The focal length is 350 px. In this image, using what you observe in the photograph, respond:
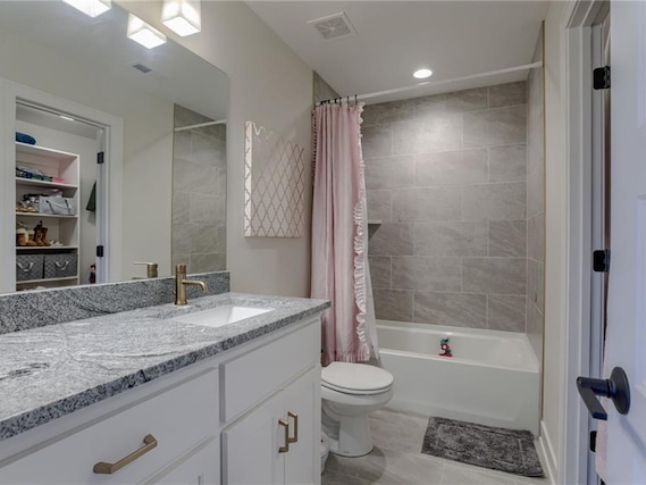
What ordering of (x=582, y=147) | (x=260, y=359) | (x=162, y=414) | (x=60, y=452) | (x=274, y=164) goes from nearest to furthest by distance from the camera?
1. (x=60, y=452)
2. (x=162, y=414)
3. (x=260, y=359)
4. (x=582, y=147)
5. (x=274, y=164)

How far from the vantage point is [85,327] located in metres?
1.03

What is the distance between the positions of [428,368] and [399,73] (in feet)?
7.23

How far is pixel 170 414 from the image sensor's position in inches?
30.6

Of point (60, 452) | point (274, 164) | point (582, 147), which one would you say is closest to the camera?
point (60, 452)

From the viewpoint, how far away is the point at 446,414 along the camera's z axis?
2.36 m

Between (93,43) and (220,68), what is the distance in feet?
2.05

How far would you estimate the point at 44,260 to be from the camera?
1087 mm

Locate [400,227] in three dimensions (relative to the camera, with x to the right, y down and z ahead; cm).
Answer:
(70, -13, 319)

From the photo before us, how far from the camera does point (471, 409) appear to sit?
2.30 m

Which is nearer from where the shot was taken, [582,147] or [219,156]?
[582,147]

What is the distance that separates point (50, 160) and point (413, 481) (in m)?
2.05

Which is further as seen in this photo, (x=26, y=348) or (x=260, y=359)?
(x=260, y=359)

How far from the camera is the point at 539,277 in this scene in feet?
6.84

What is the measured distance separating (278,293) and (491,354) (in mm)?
1806

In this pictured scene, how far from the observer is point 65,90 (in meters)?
1.15

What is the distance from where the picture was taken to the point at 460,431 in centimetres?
220

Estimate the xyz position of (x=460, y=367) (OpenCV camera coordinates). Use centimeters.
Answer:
(91, 83, 232)

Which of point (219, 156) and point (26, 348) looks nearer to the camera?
point (26, 348)

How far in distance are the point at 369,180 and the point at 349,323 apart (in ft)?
4.89

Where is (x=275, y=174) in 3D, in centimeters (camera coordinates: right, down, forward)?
(-29, -41, 214)

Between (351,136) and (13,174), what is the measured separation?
1815mm

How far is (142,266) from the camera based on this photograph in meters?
1.41
